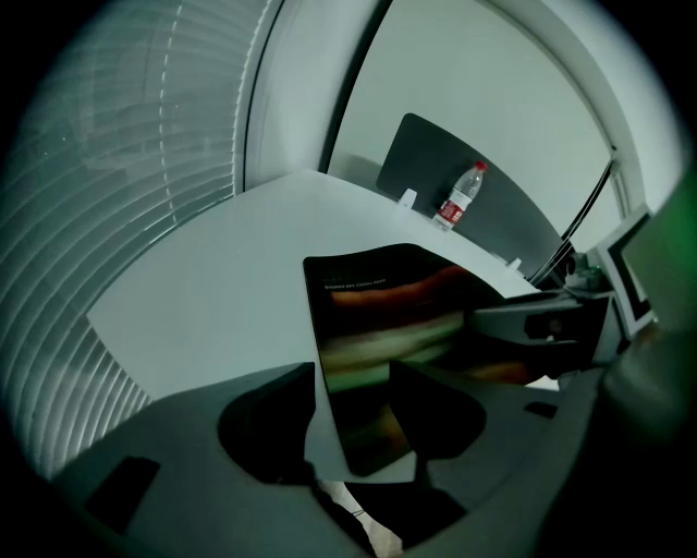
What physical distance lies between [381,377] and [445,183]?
0.523 metres

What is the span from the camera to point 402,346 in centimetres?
14.3

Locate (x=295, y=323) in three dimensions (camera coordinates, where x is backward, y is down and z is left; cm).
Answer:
(-13.6, 3.9, 4.7)

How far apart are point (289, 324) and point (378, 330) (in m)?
0.081

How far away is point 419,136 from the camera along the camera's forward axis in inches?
13.16

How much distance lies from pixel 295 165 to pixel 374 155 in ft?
0.980

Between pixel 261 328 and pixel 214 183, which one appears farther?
pixel 214 183

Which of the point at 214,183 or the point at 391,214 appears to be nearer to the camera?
the point at 214,183

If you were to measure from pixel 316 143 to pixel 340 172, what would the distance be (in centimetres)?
14.9

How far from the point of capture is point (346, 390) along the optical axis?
10.8 cm

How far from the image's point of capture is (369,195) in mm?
449

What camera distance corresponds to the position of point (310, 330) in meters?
0.136

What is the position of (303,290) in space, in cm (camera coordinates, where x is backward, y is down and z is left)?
(-16.2, 1.2, 4.7)

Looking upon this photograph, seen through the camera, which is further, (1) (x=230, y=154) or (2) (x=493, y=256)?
(2) (x=493, y=256)

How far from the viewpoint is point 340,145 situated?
520 mm

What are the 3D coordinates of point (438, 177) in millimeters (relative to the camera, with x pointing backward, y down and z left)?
(-395, -293, -254)

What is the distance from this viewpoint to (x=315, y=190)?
359mm

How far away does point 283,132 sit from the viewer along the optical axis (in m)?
0.294

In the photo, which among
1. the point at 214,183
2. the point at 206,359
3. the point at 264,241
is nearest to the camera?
the point at 206,359

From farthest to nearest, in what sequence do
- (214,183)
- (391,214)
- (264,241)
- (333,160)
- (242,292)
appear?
1. (333,160)
2. (391,214)
3. (214,183)
4. (264,241)
5. (242,292)

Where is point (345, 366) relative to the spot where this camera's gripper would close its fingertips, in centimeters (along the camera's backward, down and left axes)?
(-1.0, 1.7, 1.1)

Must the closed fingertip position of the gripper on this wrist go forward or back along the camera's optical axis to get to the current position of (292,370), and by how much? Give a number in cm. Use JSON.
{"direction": "back", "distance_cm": 3.1}

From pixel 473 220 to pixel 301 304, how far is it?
586 mm

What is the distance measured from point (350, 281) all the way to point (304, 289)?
0.051 m

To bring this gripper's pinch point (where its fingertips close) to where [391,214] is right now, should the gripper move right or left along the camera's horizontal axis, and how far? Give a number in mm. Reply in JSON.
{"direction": "right", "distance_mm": 97}

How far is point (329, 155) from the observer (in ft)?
1.868

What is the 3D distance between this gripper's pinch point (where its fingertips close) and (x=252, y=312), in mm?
98
